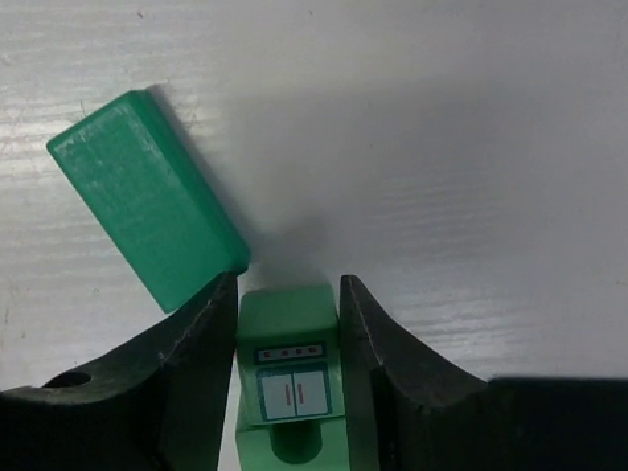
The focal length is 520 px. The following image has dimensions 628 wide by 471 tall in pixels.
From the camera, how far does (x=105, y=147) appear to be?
0.455 feet

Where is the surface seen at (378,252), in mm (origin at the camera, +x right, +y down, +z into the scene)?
(21, 5, 167)

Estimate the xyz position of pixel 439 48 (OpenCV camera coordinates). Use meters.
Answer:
(0.036, -0.054, 0.149)

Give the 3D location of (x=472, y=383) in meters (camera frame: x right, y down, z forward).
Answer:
(0.023, 0.021, 0.074)

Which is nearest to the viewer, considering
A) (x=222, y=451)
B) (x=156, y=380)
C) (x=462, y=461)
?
(x=462, y=461)

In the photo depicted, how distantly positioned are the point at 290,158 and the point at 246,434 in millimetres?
79

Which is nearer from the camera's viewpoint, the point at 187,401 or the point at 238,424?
the point at 187,401

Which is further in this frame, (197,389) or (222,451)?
(222,451)

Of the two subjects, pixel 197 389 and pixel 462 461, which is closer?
pixel 462 461

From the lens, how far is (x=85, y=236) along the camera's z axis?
16.0 centimetres

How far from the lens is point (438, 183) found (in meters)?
0.161

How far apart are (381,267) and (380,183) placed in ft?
0.091

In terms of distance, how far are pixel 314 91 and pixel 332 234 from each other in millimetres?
44

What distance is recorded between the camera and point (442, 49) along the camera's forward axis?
149 mm

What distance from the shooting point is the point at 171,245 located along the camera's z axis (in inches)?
5.87

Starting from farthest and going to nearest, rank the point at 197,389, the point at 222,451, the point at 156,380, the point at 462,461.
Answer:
the point at 222,451 > the point at 197,389 > the point at 156,380 > the point at 462,461

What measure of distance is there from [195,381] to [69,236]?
0.293 feet

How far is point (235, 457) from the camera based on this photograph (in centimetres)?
18.7

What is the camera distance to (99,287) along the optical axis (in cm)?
16.5

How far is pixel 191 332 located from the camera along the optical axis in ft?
0.324

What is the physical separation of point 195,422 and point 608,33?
15.4 centimetres

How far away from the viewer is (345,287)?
0.131m
